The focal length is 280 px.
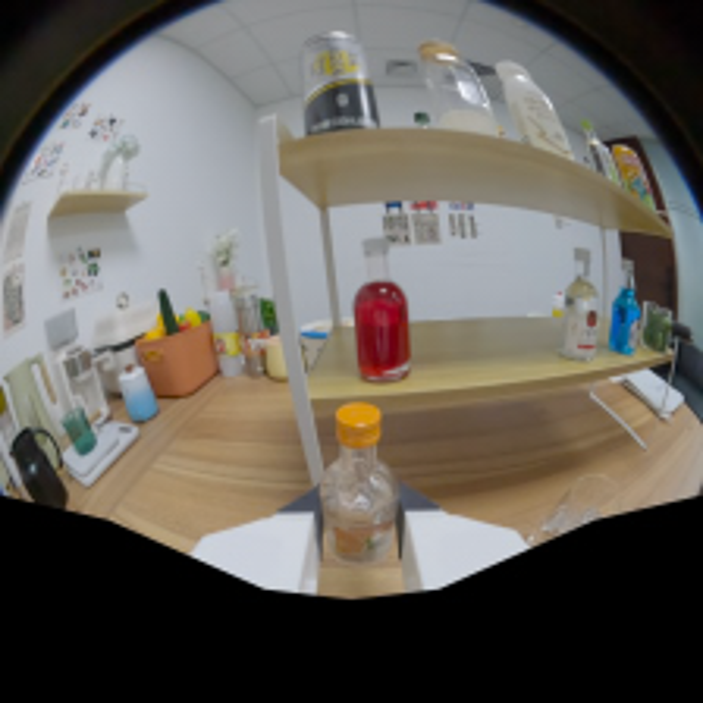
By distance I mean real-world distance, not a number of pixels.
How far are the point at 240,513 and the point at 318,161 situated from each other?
1.138 feet

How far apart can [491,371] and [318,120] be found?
0.712ft

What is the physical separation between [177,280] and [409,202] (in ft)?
5.229

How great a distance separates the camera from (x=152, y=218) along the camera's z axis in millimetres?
764

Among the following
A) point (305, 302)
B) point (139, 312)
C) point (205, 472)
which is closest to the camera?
point (205, 472)

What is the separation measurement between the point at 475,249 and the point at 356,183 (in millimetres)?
1943

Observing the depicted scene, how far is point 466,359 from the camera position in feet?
0.707

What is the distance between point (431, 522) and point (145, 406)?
1.948ft

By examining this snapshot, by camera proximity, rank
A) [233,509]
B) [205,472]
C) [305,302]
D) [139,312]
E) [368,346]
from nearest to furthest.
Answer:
[368,346], [233,509], [205,472], [139,312], [305,302]

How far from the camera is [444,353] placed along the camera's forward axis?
236 mm

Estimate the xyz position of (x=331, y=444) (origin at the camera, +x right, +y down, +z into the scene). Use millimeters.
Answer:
(-30, 131, 381)

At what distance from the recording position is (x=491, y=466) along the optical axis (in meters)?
0.290

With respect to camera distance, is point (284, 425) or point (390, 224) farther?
point (390, 224)

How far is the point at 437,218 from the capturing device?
5.764ft

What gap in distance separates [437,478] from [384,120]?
2.303 m

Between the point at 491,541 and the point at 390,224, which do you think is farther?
the point at 390,224

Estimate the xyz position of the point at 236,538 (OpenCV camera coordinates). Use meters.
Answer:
(-0.037, 0.060, 0.068)

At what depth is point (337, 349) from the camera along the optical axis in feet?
0.895

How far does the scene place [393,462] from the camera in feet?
1.076

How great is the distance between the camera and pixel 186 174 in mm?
922

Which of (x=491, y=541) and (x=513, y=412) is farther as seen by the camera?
(x=513, y=412)

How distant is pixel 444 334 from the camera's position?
0.293 metres

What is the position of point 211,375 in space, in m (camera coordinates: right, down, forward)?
(-0.367, 0.057, 0.654)
